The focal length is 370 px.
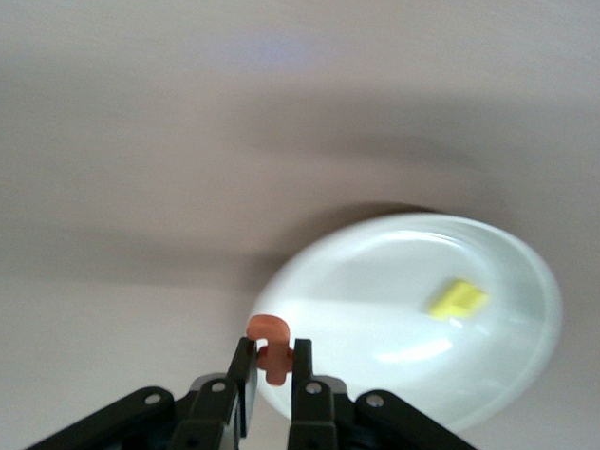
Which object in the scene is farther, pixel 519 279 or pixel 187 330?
pixel 187 330

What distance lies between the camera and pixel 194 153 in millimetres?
207

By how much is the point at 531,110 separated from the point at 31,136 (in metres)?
0.28

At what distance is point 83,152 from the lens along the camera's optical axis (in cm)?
20.5

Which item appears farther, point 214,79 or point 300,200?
point 300,200

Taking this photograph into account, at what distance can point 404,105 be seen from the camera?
0.650 ft

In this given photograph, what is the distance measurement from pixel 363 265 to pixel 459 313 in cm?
8.0

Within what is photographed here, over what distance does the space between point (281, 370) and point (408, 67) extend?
16.0 cm

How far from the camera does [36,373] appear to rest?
0.912 feet

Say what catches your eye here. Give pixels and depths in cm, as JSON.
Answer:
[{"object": "beige plate", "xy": [509, 378], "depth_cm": 26.7}]

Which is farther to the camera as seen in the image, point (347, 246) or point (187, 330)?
point (187, 330)

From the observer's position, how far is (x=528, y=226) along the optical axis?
0.23 m

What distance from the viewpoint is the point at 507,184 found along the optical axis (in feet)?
0.72

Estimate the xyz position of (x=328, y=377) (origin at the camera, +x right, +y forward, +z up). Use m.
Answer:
(0.010, 0.132, -0.055)

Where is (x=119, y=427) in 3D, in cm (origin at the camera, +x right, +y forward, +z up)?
(-4.9, 9.8, -5.5)

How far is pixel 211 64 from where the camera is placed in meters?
0.19

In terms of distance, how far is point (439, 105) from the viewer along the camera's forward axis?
19.8 cm

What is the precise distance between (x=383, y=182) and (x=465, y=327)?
12.9 cm
